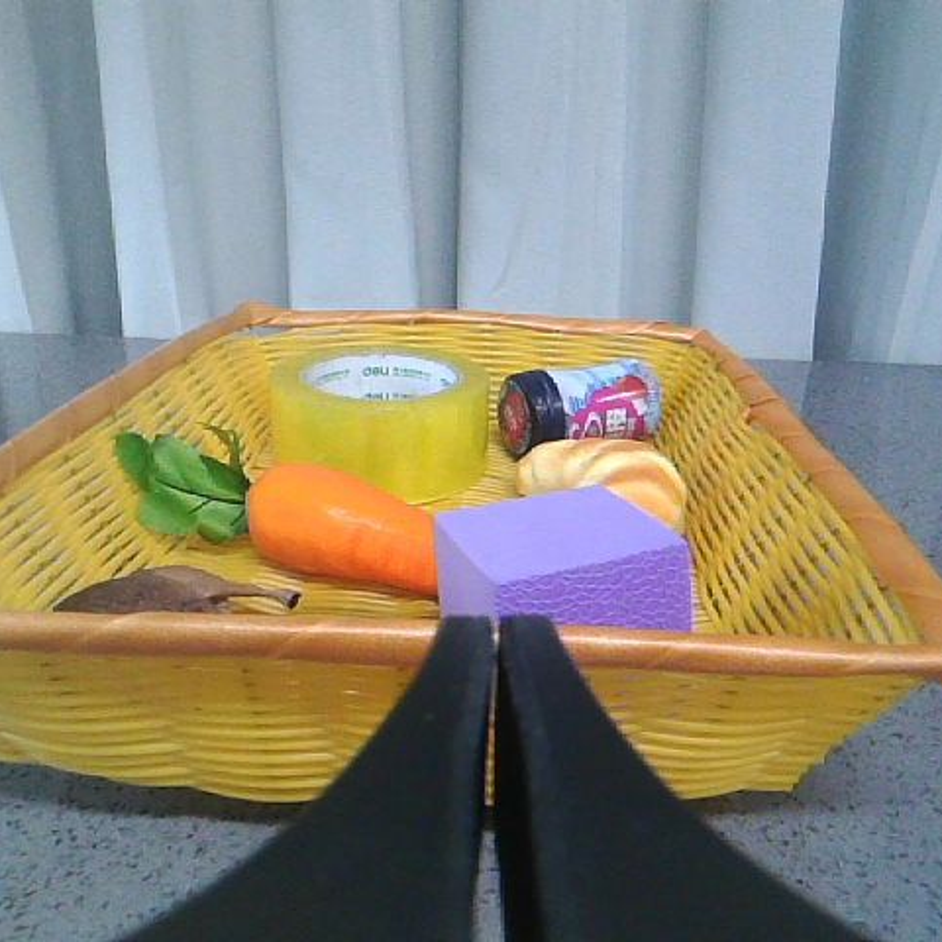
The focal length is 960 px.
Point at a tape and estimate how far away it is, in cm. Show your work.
Pixel: (393, 417)
Edges: (271, 424), (487, 424)
Apparent span = 487 - 271 = 216 px
Actual span ~ 10.3 cm
Depth = focal length * actual span / apparent span = 960 * 10.3 / 216 = 45.8 cm
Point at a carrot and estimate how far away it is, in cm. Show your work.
Pixel: (318, 521)
Edges: (336, 576), (353, 476)
Apparent span = sqrt((353 - 336)**2 + (576 - 476)**2) = 101 px
Actual span ~ 3.9 cm
Depth = focal length * actual span / apparent span = 960 * 3.9 / 101 = 37.1 cm
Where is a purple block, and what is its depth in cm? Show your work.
Pixel: (575, 558)
Edges: (436, 547), (689, 561)
Apparent span = sqrt((689 - 436)**2 + (561 - 547)**2) = 253 px
Actual span ~ 7.4 cm
Depth = focal length * actual span / apparent span = 960 * 7.4 / 253 = 28.1 cm
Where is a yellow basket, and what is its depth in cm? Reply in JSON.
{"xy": [825, 617], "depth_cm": 29.0}
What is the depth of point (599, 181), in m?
0.689
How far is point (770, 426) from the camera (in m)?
0.402
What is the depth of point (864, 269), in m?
0.727
